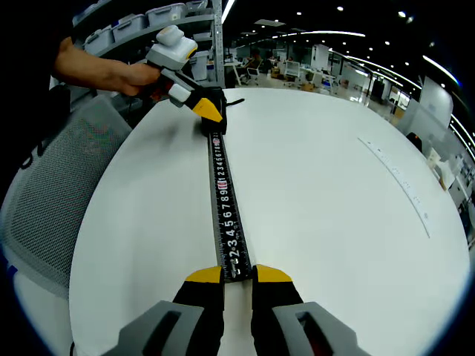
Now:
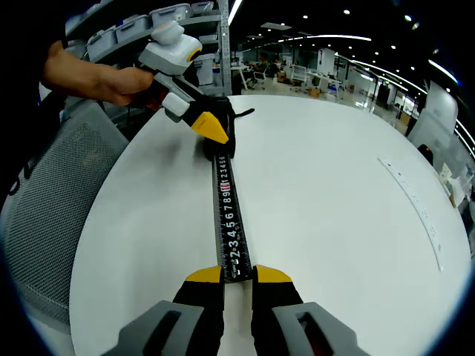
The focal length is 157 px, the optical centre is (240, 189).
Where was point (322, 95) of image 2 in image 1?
[316, 90]
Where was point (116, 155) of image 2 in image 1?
[120, 141]
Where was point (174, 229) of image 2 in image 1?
[175, 185]
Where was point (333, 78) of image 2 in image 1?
[327, 74]
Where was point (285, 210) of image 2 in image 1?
[266, 169]
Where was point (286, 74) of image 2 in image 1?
[279, 70]
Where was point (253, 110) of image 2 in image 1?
[244, 99]
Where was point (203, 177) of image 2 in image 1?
[200, 149]
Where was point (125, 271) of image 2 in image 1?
[130, 223]
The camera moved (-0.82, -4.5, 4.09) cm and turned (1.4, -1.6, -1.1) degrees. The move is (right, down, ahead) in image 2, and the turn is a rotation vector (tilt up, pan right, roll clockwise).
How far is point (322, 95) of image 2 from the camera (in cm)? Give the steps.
In image 1: (316, 90)
Lens distortion: too large to triangulate
Depth by eye ≈ 330.1 cm
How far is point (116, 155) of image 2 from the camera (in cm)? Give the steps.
In image 1: (120, 141)
Lens distortion: too large to triangulate
Depth by eye ≈ 27.7 cm
